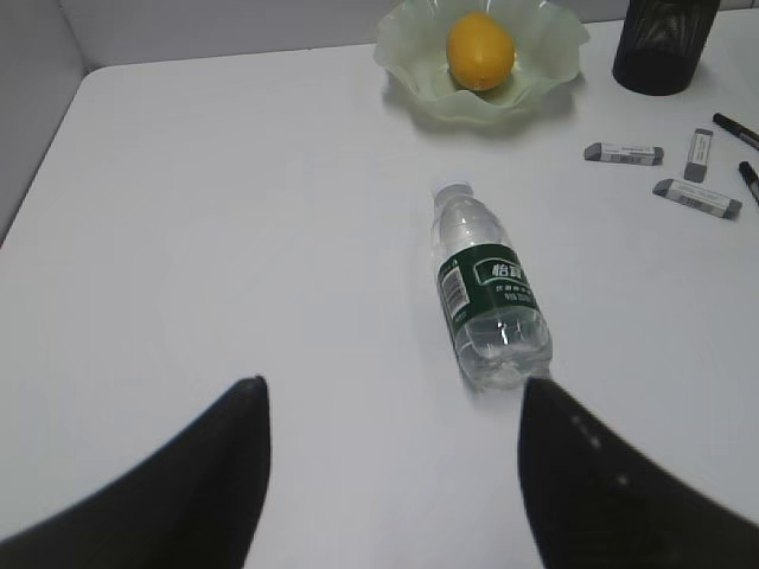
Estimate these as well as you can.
Question: If the pen holder at (665, 32) were shoved to the left across the picture, would it head toward the edge or the middle?
A. the edge
B. the middle
Answer: B

Question: Were the photo reflected across its horizontal midline, where would the bottle at (496, 323) end up, right or left?
A. left
B. right
Answer: B

